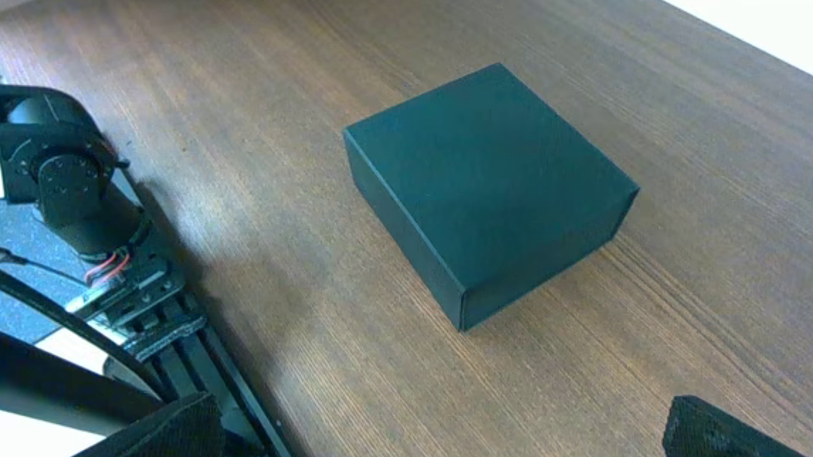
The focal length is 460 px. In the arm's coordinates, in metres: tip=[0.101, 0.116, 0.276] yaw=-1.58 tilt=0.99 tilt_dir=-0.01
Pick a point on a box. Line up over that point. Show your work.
Box: pixel (498, 196)
Where the gripper would land: below the image
Error right in the image ≈ 0.043 m
Error up in the image ≈ 0.223 m
Image right, in the arm's axes = (cos(yaw), sin(yaw)) = (cos(-1.58), sin(-1.58)) = (-0.009, -1.000)
Image up, in the arm's axes = (-sin(yaw), cos(yaw)) = (1.000, -0.009)
Move = error right × image right + error up × image up = 0.043 × (-0.009, -1.000) + 0.223 × (1.000, -0.009) = (0.223, -0.045) m
Goal = tip + move = (0.101, 0.116) + (0.223, -0.045) = (0.324, 0.071) m
Distance to move = √(0.223² + (-0.045)²) = 0.227 m
Lined up to begin with (within 0.02 m)? 0.227 ≥ 0.02, so no
